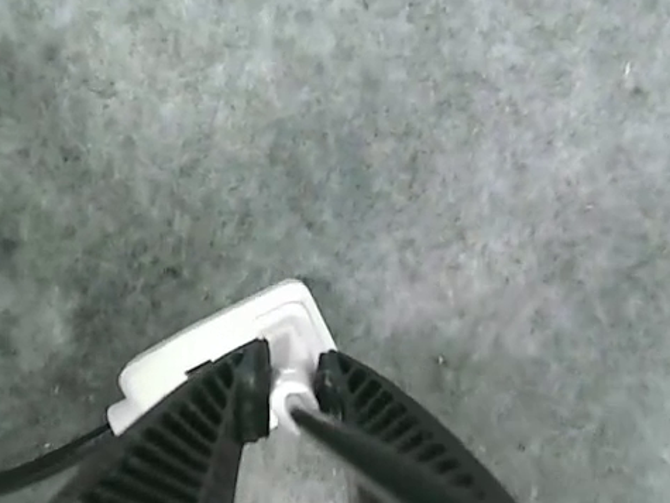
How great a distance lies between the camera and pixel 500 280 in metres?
0.189

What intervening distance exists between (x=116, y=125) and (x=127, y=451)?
11.7cm

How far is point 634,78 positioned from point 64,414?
19.1 centimetres

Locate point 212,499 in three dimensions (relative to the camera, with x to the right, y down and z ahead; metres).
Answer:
(-0.018, 0.036, 0.093)

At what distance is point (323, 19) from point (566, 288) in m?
0.105

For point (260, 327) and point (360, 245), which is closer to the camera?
point (260, 327)

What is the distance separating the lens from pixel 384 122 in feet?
0.607

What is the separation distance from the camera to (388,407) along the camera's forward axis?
0.109m

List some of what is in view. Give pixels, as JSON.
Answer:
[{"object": "rounded white plastic plug", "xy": [217, 345]}]

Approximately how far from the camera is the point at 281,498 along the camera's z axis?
18.2cm

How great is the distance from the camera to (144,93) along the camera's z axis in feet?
0.602

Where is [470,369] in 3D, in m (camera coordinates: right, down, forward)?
(0.040, 0.034, 0.189)

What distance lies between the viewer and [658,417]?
196mm

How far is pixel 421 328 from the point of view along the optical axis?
18.7 cm

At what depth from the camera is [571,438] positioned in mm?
192

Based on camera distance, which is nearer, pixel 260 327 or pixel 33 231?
pixel 260 327

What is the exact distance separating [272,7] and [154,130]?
4.9 cm
